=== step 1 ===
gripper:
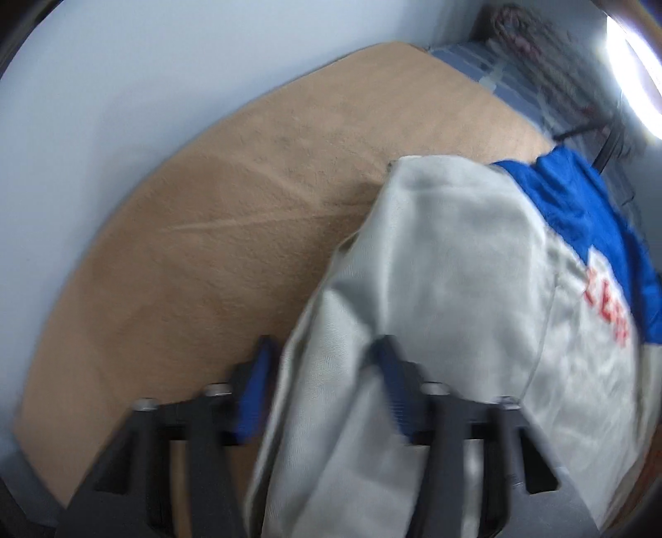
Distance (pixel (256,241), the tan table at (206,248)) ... 2.9 centimetres
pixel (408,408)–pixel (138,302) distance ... 14.6 centimetres
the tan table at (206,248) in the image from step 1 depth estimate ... 13.2 centimetres
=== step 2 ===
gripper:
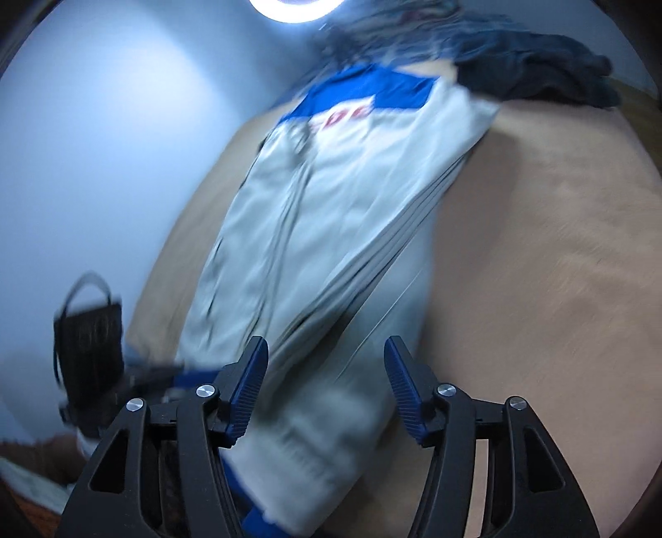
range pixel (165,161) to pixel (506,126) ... 73.4 centimetres
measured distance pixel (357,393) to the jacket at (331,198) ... 20.8 centimetres
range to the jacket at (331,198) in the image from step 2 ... 28.6 centimetres
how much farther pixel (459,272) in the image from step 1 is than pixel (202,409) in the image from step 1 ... 5.3 centimetres
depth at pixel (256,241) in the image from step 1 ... 13.6 centimetres
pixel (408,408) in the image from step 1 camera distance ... 6.8 centimetres
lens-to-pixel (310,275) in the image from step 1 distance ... 13.4 centimetres
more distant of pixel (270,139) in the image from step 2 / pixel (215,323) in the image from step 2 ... Pixel (270,139) in the image from step 2
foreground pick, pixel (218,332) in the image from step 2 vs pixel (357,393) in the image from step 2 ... Pixel (357,393) in the image from step 2
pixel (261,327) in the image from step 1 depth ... 12.3 centimetres
